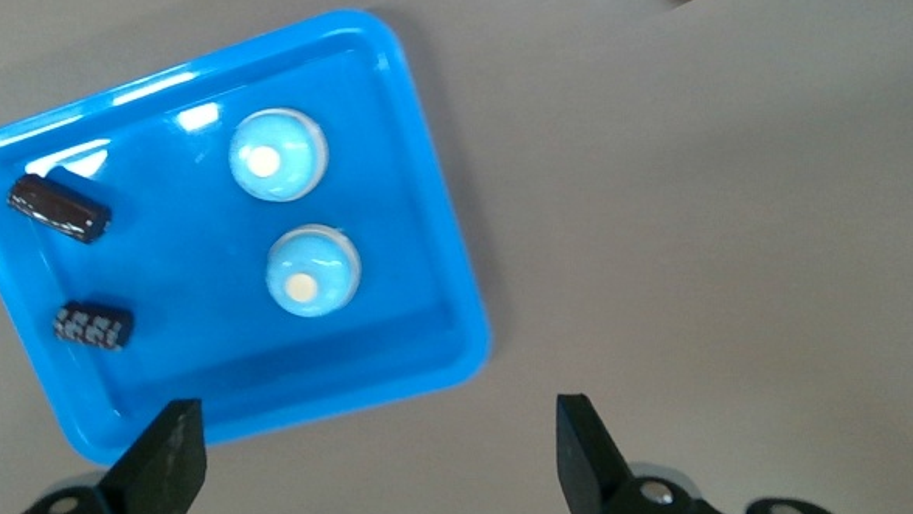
Give the distance from the end effector fingertips to the tray at (455, 280).
(1) 14.5 centimetres
(2) 23.9 centimetres
(3) 8.7 centimetres
(4) 39.6 centimetres

(2)

